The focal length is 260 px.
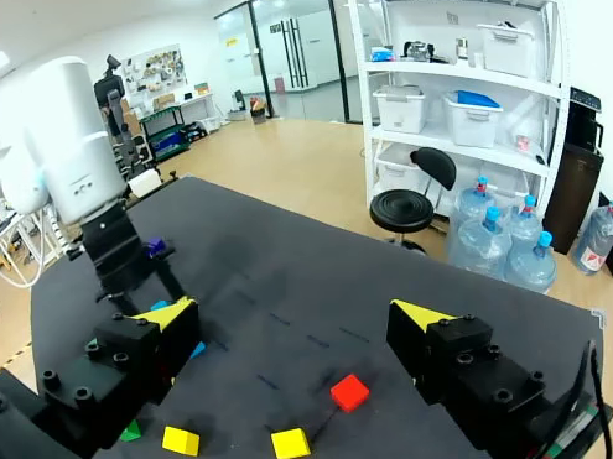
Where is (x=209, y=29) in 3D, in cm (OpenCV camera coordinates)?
(-168.8, -347.4, 333.7)

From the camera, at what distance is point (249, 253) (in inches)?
18.86

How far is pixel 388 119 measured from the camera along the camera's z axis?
1323mm

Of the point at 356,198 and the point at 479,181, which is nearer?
the point at 479,181

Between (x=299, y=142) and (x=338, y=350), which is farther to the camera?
(x=299, y=142)

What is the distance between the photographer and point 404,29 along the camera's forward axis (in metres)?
1.244

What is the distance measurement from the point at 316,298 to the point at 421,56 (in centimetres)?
132.1

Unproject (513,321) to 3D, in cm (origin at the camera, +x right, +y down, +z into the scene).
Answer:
(29.5, 13.7, 27.0)

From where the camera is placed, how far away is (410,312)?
0.089m

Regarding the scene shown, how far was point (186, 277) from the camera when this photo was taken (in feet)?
1.453

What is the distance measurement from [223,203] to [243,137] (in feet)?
10.172

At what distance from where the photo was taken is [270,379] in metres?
0.283

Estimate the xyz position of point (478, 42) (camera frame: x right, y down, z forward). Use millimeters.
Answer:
(1045, -1093, 1002)

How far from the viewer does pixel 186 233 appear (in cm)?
55.8

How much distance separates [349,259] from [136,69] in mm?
4306

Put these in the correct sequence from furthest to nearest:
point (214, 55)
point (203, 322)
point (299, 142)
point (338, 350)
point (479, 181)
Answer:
point (214, 55) > point (299, 142) > point (479, 181) > point (203, 322) > point (338, 350)

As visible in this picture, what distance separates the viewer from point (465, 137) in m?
1.075

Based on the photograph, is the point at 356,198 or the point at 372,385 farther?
the point at 356,198

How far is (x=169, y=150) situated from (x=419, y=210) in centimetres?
341.9

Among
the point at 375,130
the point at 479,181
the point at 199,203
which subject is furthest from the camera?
the point at 375,130

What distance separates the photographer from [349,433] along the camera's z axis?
21.6 centimetres

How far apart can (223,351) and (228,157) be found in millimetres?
2878

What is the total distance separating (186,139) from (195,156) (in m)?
0.597
